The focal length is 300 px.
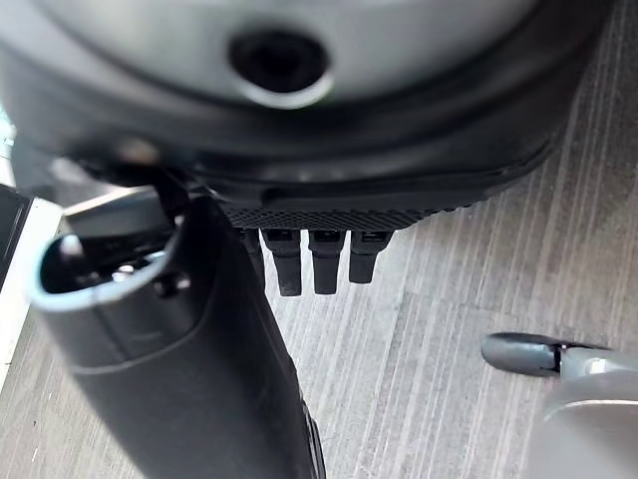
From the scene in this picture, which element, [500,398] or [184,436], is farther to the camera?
[500,398]

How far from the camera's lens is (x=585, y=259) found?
51.5cm

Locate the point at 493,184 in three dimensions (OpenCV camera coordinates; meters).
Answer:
(0.041, -0.015, 0.070)

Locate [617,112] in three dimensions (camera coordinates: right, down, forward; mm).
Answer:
(531, -243, 524)

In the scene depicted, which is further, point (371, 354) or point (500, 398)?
point (371, 354)

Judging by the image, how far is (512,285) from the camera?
1.826ft

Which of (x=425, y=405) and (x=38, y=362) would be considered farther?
(x=38, y=362)

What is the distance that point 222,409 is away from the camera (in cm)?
6.1

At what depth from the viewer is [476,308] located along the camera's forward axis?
0.576 metres

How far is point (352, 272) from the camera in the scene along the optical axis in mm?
166

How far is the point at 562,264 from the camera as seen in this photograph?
52.8cm

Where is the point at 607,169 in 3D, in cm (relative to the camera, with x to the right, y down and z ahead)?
(50.5, -14.0, 51.9)

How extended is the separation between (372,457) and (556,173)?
2.174 ft

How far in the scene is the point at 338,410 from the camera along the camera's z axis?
0.682 m

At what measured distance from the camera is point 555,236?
53.9cm

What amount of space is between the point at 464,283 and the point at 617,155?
1.103 ft

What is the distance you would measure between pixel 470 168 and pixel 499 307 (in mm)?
596

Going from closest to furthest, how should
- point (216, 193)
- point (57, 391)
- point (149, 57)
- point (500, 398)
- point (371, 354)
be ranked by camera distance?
point (149, 57), point (216, 193), point (500, 398), point (371, 354), point (57, 391)

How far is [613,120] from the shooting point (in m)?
0.525

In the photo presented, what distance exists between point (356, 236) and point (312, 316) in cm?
63.9

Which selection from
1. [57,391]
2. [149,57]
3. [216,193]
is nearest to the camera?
[149,57]

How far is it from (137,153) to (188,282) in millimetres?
25

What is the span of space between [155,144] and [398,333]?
0.650 meters
